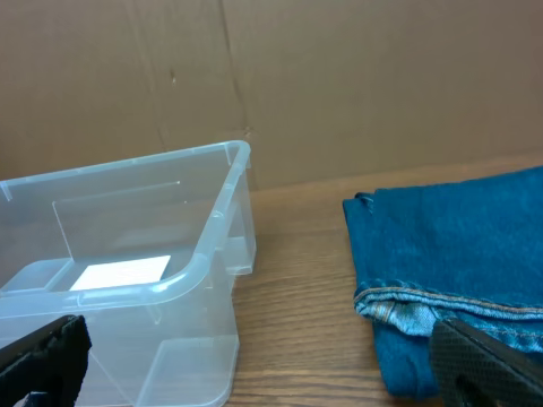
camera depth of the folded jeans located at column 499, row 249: 31.9 cm.
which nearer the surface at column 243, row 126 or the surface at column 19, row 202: The surface at column 19, row 202.
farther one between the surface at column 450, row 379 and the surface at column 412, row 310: The surface at column 412, row 310.
